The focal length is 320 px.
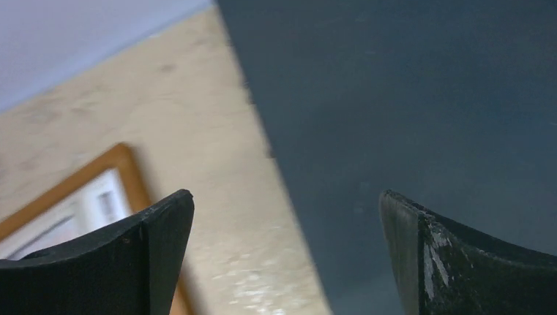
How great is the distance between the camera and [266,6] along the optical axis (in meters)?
0.35

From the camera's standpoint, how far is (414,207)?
113mm

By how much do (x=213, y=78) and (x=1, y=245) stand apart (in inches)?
12.53

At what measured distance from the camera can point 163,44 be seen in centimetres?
44.1

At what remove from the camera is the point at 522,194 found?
21.3 centimetres

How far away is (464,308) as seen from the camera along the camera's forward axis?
76mm

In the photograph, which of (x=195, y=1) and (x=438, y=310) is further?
(x=195, y=1)

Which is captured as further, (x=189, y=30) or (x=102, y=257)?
(x=189, y=30)

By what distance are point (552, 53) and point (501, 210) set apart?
0.453 feet

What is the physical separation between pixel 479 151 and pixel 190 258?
0.879 ft

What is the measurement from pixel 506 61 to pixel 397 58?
3.36 inches

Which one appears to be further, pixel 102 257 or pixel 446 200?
pixel 446 200

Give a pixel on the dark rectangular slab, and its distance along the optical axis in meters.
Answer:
(427, 93), 0.261 meters

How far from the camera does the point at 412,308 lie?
4.33 inches

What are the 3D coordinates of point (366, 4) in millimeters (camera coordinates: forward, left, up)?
(314, -87, 152)

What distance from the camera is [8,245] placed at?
0.38 meters

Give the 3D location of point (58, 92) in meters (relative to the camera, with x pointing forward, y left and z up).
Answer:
(0.465, 0.315, 0.093)

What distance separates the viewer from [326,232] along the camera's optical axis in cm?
24.0
